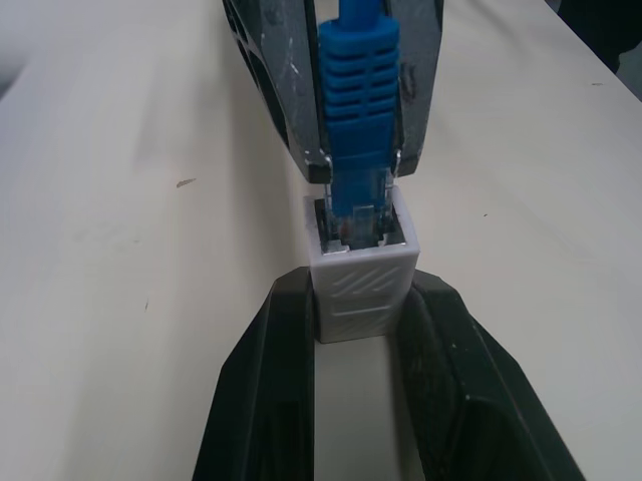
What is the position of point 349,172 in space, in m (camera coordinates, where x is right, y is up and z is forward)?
(0.005, 0.012, 0.069)

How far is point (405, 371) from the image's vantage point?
0.08m

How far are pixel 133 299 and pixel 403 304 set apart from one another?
0.07 m

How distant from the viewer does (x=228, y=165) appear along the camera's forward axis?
0.14 m

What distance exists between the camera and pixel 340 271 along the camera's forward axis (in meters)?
0.07

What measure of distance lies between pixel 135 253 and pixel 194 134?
56mm

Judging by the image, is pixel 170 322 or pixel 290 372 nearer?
pixel 290 372

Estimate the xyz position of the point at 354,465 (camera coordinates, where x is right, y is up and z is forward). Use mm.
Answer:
(7, -45, 80)

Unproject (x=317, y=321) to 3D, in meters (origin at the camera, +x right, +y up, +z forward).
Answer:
(-0.001, -0.017, 0.087)

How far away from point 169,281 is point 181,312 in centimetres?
1.1

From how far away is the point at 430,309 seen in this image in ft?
0.24

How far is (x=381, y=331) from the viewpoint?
93 mm

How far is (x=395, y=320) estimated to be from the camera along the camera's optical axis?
3.52 inches

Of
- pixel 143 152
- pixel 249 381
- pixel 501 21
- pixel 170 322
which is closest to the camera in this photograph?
pixel 249 381

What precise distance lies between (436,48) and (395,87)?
0.01 meters

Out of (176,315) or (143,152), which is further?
(143,152)

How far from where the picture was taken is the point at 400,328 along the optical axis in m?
0.09

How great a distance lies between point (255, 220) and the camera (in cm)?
12.1

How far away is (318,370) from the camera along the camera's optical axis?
0.299ft

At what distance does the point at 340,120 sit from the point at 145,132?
0.388ft

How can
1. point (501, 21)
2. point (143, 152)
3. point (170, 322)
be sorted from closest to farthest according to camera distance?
point (170, 322) < point (143, 152) < point (501, 21)
